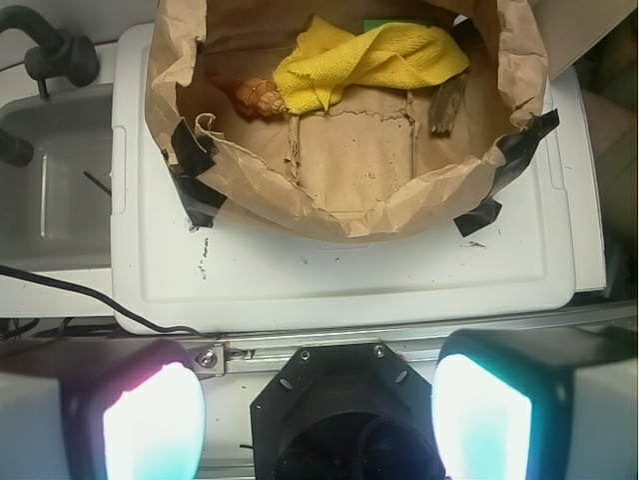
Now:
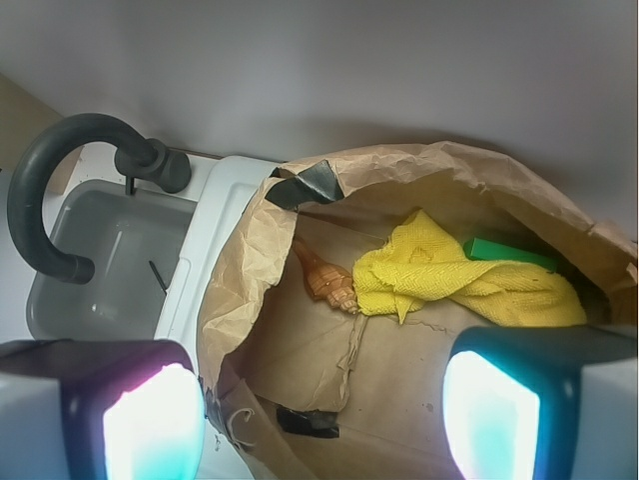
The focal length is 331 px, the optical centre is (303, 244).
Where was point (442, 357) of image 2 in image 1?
[370, 134]
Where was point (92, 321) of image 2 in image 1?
[43, 244]
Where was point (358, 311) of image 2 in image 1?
[288, 112]
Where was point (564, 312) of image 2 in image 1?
[450, 60]
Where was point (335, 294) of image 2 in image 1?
[264, 97]
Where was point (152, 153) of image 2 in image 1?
[59, 38]
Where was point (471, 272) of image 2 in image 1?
[366, 39]
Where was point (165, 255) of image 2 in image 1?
[97, 161]
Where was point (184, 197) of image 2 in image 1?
[99, 83]
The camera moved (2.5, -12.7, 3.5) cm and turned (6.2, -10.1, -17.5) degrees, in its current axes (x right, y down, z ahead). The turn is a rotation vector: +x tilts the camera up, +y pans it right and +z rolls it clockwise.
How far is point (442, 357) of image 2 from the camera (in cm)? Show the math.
In image 1: (370, 134)
Lens distortion: small
Corrected for the turn = (370, 134) rotated by (-6.2, 10.1, 17.5) degrees = (456, 201)
Parallax in y = 201 - 357 = -156 px
Pixels from centre = 201 - 244 = -43 px
Depth = (focal length * move down - pixels from centre * move ahead) / parallax = (331 * (-12.7) - (-43) * 3.5) / (-156) = (-4203.7 - (-150.5)) / (-156) = -4053.2 / (-156) = 26.0 cm
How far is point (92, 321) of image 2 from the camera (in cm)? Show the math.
In image 1: (43, 244)
Lens distortion: too large to triangulate
Depth ≈ 37.8 cm
